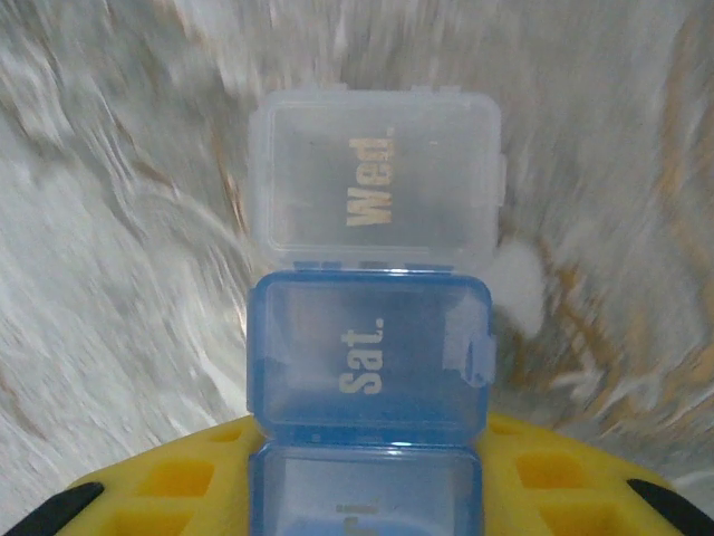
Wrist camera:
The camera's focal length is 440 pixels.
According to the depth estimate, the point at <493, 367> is 6.9 centimeters from the camera.
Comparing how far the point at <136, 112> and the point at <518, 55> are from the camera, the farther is the point at <136, 112>.
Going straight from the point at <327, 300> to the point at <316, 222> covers 1.3 centimeters.
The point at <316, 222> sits 7.2 centimeters from the camera.
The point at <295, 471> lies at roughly 7.2 centimeters from the camera.
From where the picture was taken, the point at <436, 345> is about 6.9 centimeters away.
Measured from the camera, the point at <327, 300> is 6.9 centimeters away.
